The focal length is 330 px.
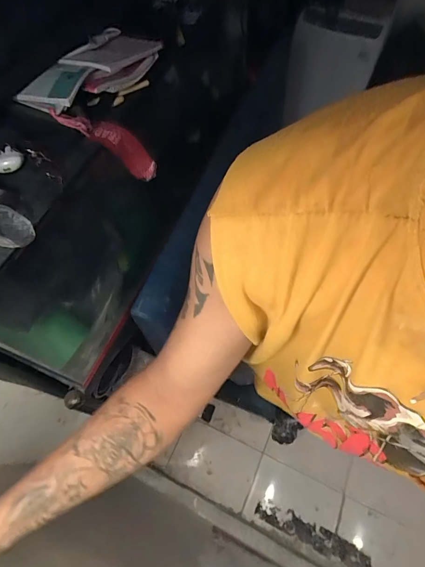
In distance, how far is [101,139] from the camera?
1.892 ft

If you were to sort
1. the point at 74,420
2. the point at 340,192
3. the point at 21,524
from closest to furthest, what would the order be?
the point at 340,192 < the point at 21,524 < the point at 74,420

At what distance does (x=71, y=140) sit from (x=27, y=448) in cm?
92.8

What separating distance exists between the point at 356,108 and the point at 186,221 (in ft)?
2.41

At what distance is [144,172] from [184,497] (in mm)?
1466

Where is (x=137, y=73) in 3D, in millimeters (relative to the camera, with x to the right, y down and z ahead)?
(-133, -376, 579)

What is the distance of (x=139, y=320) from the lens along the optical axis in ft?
2.65

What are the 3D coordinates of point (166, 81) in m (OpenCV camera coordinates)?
(-0.101, -0.451, 0.723)

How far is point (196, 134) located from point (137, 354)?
1.03m

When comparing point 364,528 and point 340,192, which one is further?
point 364,528

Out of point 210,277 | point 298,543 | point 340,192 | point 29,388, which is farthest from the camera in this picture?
point 298,543

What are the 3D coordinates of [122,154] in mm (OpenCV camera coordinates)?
(-167, -240, 607)

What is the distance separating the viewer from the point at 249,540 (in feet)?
4.77

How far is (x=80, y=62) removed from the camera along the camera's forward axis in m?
0.54

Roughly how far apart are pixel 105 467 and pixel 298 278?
296 millimetres

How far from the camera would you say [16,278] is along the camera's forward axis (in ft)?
2.41

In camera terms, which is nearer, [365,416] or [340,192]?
[340,192]

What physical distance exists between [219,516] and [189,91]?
5.523ft

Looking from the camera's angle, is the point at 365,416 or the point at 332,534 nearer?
the point at 365,416

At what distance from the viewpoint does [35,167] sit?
1.815ft

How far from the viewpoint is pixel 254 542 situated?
4.772 ft

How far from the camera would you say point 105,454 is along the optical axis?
35.9 centimetres

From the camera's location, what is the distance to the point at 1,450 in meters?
0.94
